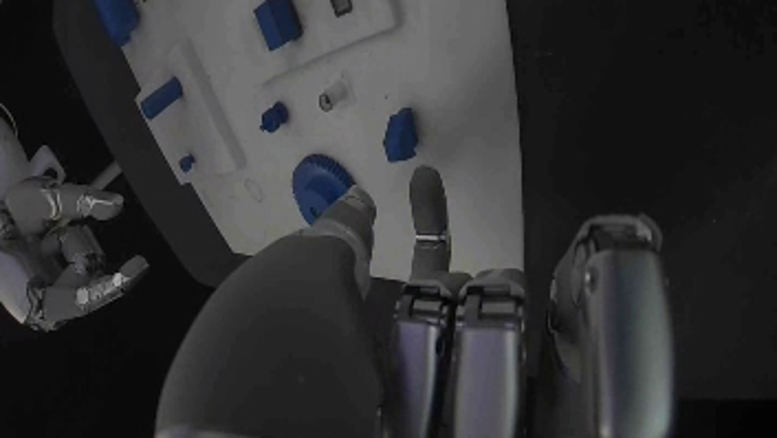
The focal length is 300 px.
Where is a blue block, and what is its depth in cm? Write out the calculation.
Location: (278, 20)
Edges: (271, 1), (287, 42)
Apparent size = √((287 - 271)² + (42 - 1)²) = 44 px
True size ≈ 2.1 cm
Distance from the camera = focal length · true size / apparent size = 300 · 2.1 / 44 = 14.3 cm
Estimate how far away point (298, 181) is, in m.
0.224
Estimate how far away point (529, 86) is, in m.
0.120
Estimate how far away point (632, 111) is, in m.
0.099
